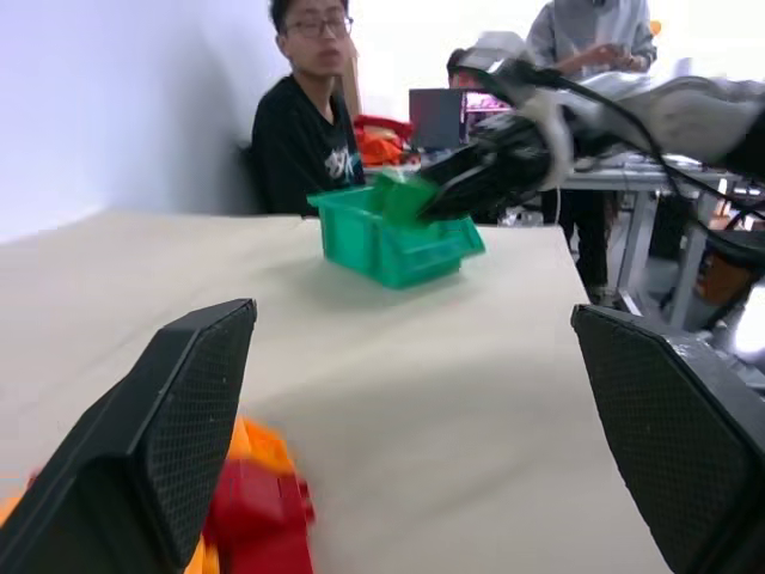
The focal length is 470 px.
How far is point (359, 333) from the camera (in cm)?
39.5
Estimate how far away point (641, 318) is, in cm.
8.8
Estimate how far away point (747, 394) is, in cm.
6.4
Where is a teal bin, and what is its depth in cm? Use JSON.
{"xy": [402, 257], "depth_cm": 47.4}
